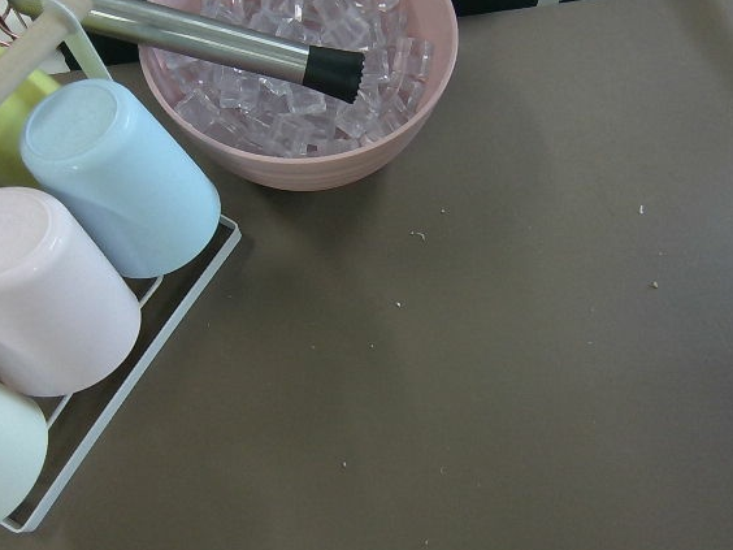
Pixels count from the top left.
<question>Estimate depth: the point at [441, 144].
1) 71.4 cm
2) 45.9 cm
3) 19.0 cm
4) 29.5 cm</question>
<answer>2) 45.9 cm</answer>
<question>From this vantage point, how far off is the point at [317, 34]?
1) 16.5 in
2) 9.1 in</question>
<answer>1) 16.5 in</answer>
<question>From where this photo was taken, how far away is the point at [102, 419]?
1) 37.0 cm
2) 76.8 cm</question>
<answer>1) 37.0 cm</answer>
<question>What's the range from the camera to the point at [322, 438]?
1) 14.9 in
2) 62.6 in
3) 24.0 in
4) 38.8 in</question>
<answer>1) 14.9 in</answer>
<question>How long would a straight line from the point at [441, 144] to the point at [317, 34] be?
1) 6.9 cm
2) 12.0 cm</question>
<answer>2) 12.0 cm</answer>
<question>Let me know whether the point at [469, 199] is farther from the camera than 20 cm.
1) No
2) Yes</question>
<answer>2) Yes</answer>
